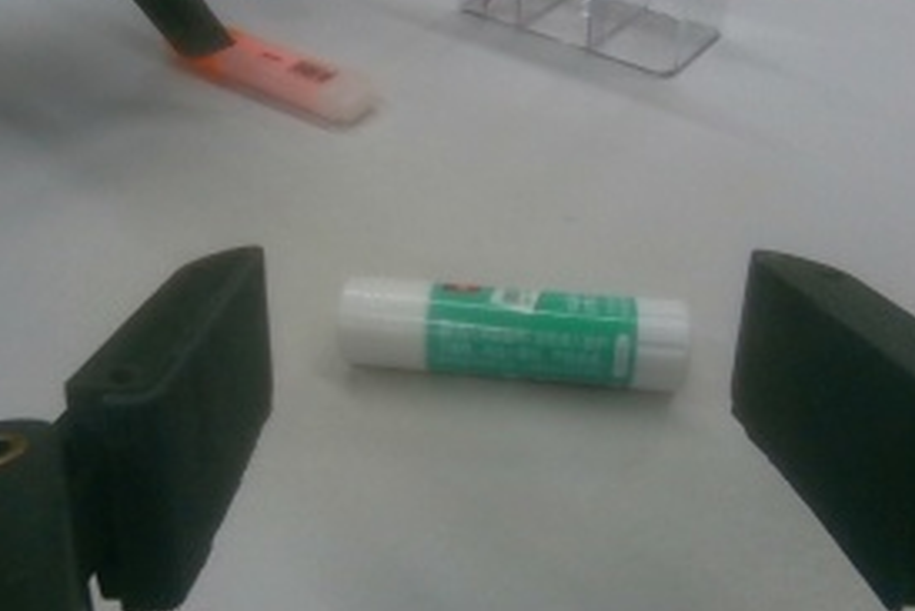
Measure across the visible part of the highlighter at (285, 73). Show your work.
Actual span: about 2.5 cm
Endpoints: (275, 101), (294, 52)
Apparent span = sqrt((294 - 275)^2 + (101 - 52)^2) = 53 px
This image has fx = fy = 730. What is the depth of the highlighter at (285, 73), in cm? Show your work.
Depth = focal length * actual span / apparent span = 730 * 2.5 / 53 = 34.4 cm
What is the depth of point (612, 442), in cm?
19.5
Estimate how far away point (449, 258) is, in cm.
25.0
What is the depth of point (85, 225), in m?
0.274
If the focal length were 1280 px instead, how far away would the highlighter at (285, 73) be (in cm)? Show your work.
Depth = focal length * actual span / apparent span = 1280 * 2.5 / 53 = 60.4 cm
